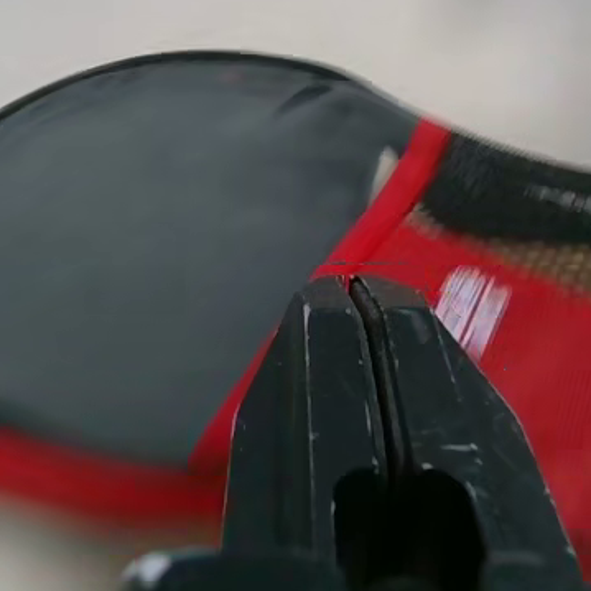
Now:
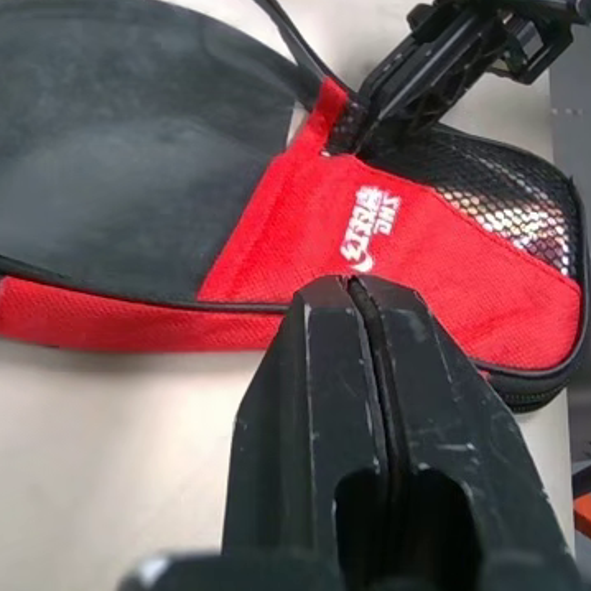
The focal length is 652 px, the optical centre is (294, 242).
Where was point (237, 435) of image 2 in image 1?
on the gripper
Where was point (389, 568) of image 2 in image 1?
on the gripper
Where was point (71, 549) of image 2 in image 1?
out of view
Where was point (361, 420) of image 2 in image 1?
on the gripper
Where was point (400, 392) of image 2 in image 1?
on the gripper
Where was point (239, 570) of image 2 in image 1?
on the gripper
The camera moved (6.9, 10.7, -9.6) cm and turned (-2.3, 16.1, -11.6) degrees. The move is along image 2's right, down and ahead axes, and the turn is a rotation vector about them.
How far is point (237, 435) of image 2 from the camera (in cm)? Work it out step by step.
Match in image 1: it moves with the camera, so can't triangulate
Depth by eye: about 7.1 cm
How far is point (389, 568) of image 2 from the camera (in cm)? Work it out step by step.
Match in image 1: it moves with the camera, so can't triangulate
Depth by eye: about 6.4 cm
